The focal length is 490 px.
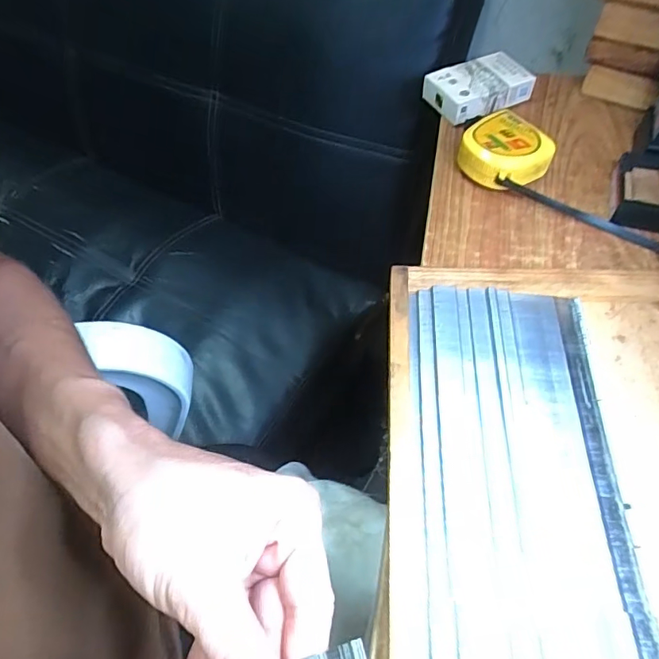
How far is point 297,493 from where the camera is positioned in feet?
0.738

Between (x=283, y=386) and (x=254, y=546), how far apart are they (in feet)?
1.733

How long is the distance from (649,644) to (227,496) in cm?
21.2

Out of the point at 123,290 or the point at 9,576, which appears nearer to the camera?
the point at 9,576

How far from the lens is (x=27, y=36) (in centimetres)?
104.2

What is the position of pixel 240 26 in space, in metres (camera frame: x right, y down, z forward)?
(-0.136, -0.461, 0.746)

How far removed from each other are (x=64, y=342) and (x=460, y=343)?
0.816ft

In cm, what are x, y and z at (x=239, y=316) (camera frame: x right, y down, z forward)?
(-14.3, -2.1, 77.9)

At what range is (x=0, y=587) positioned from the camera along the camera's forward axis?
225mm

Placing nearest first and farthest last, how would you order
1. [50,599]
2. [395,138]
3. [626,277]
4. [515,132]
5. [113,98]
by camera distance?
[50,599], [626,277], [515,132], [395,138], [113,98]

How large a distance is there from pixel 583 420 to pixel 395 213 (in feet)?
1.784

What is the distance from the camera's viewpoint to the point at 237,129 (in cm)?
84.2

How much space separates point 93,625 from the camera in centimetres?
28.0

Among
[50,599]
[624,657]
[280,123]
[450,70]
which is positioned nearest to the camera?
[624,657]

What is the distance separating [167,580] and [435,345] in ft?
0.674

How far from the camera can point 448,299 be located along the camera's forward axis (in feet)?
1.115

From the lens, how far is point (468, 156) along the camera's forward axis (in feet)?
1.312

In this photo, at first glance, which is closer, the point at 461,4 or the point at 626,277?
the point at 626,277

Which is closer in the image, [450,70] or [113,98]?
[450,70]

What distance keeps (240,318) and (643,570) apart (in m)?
0.622

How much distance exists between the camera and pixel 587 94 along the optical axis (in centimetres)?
47.9

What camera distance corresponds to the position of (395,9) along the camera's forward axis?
0.634 metres

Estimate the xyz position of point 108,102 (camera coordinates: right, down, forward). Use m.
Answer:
(-0.429, -0.440, 0.950)
